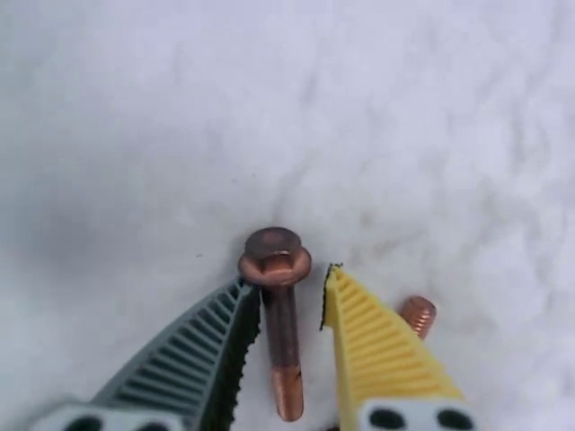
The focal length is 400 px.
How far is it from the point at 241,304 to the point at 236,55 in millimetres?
67

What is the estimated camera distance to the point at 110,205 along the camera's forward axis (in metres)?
0.124

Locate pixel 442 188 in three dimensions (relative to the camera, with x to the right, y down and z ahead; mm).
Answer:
(48, -9, 126)

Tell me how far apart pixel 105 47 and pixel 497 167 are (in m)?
0.118

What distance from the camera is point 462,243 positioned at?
0.434 ft

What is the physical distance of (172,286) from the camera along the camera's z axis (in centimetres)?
13.4

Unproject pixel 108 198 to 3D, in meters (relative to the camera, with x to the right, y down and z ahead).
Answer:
(-0.055, -0.005, 0.123)

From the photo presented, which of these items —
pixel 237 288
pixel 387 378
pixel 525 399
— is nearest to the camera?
pixel 387 378

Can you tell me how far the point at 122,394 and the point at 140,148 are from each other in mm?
67

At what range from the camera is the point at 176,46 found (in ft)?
0.359

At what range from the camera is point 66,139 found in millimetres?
117

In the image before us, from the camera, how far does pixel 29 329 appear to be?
0.138 meters

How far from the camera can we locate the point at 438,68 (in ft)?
0.373

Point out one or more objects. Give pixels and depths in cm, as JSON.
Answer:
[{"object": "copper-coloured flanged hex-head metal bolt", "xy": [279, 331], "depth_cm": 12.3}]

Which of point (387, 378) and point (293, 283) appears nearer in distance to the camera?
point (387, 378)

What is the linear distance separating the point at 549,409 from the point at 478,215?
0.092 meters

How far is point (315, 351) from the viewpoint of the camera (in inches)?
5.71

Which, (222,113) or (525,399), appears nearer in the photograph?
(222,113)
